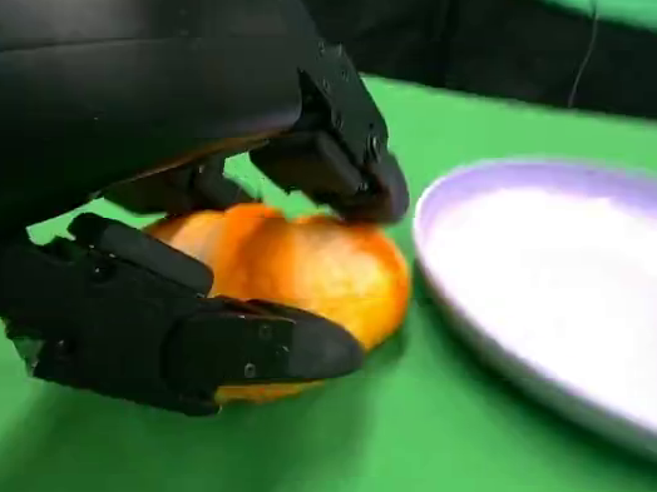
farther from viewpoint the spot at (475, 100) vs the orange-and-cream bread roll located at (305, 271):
spot at (475, 100)
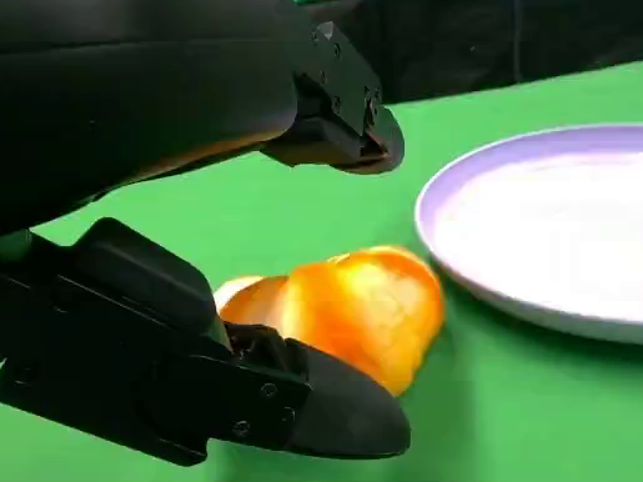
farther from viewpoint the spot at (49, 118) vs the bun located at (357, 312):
bun located at (357, 312)
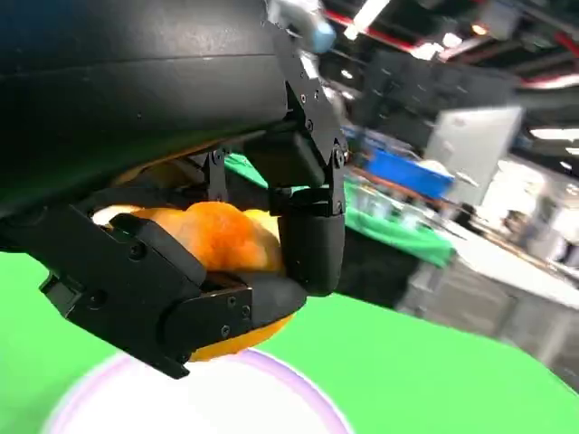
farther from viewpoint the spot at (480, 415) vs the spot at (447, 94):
spot at (447, 94)
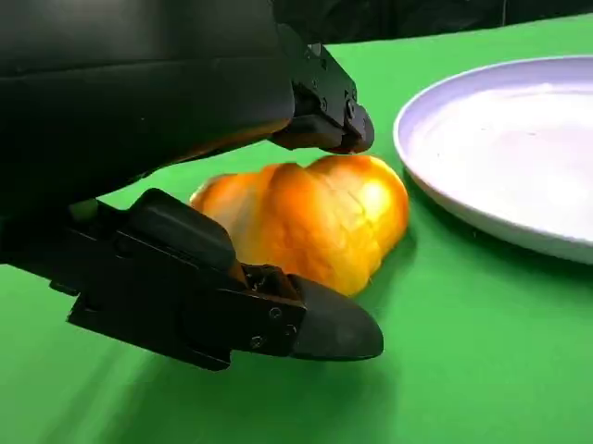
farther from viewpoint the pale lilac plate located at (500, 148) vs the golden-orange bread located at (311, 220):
pale lilac plate
